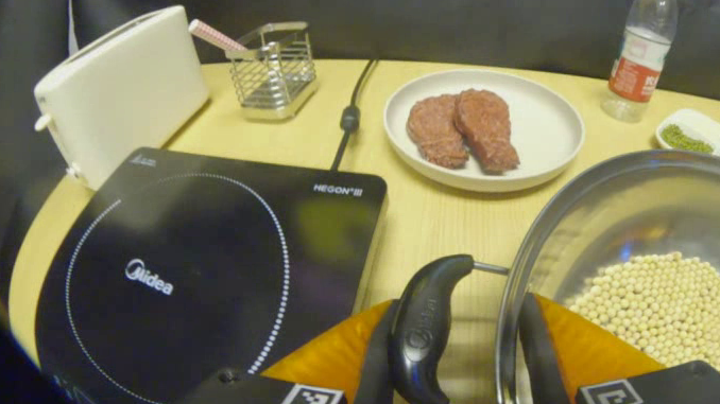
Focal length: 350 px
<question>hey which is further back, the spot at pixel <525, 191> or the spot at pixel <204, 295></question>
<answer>spot at pixel <525, 191></answer>
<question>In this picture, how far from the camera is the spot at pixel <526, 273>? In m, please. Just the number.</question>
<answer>0.136</answer>
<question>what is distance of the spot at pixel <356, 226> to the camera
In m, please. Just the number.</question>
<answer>0.218</answer>
